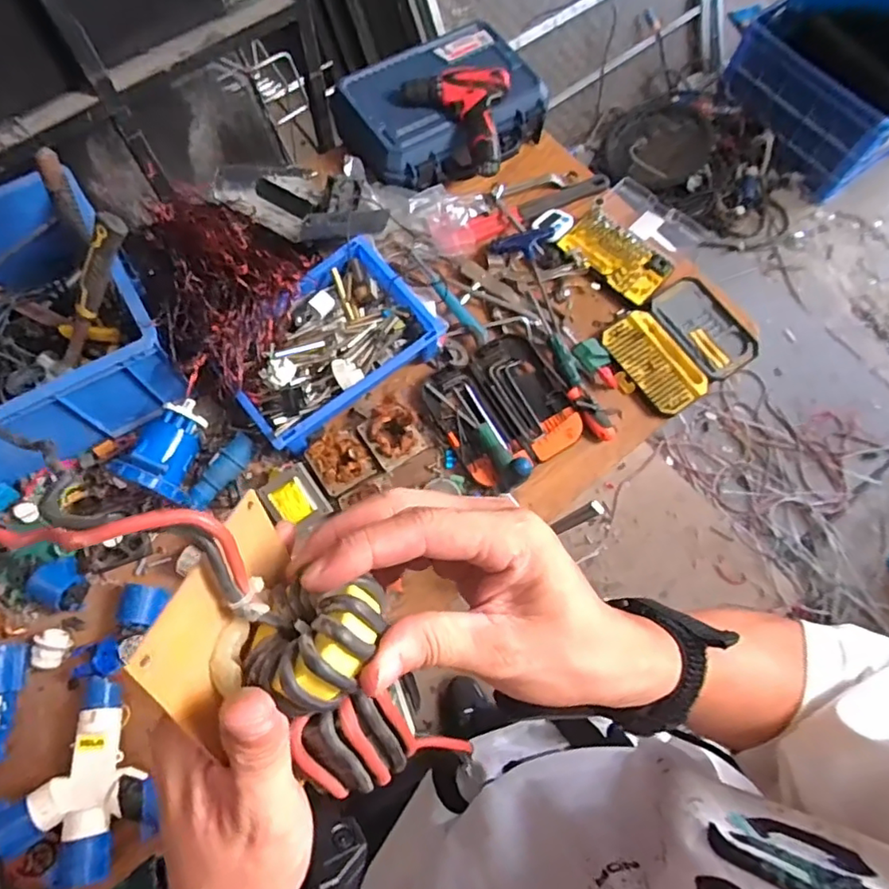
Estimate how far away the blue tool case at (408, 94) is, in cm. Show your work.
Edges: (349, 152), (535, 72)
Physical size ≈ 37.4 cm
Size in the image = √((535 − 349)² + (152 − 72)²) = 202 px
Focal length ≈ 570 px
Depth = focal length × physical size / size in the image = 570 × 37.4 / 202 = 105.5 cm
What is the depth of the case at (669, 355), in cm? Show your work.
Edges: (626, 381), (727, 308)
Physical size ≈ 21.3 cm
Size in the image = √((727 − 626)² + (381 − 308)²) = 125 px
Depth = focal length × physical size / size in the image = 570 × 21.3 / 125 = 97.1 cm
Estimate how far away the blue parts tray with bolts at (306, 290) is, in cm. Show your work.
Edges: (243, 410), (408, 285)
Physical size ≈ 32.5 cm
Size in the image = √((408 − 243)² + (410 − 285)²) = 207 px
Depth = focal length × physical size / size in the image = 570 × 32.5 / 207 = 89.5 cm
